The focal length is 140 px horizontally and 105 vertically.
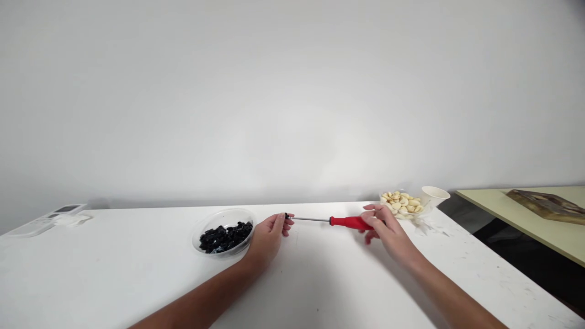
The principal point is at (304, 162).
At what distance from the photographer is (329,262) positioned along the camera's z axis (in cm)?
30.9

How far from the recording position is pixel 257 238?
30.2cm

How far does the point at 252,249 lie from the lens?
287 mm

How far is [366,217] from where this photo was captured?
285 millimetres

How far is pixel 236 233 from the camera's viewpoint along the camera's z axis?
34.1cm

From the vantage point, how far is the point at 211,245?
32.0cm

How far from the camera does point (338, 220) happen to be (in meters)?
0.33

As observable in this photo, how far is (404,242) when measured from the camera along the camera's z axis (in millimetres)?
255

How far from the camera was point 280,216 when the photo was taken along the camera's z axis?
1.176 feet

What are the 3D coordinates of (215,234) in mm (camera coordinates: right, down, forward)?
(-209, 223, 336)
